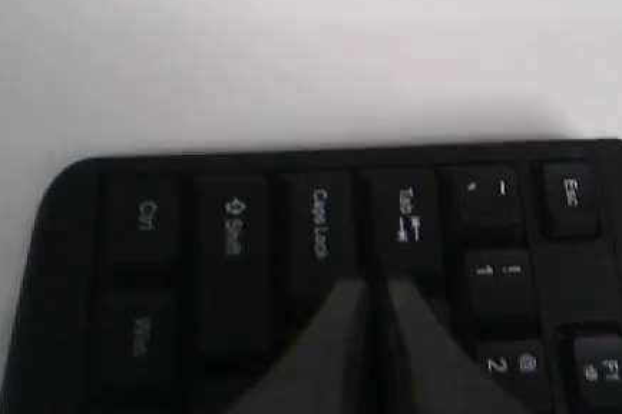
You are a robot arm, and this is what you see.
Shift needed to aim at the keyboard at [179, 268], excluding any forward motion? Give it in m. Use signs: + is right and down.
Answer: (-0.041, 0.000)
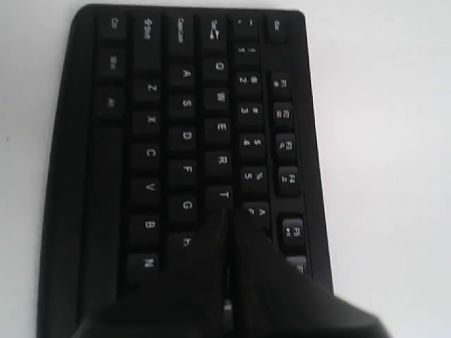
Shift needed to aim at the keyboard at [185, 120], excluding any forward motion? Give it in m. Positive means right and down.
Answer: (-0.023, -0.024)
